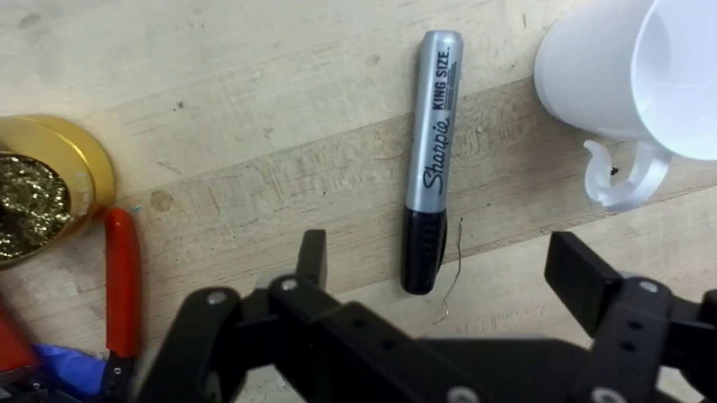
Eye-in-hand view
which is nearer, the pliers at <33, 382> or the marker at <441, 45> the marker
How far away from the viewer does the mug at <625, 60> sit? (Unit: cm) 14.4 cm
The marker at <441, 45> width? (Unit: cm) 2.0 cm
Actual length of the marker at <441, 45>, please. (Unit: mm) 139 mm
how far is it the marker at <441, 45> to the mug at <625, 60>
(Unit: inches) 3.2 in
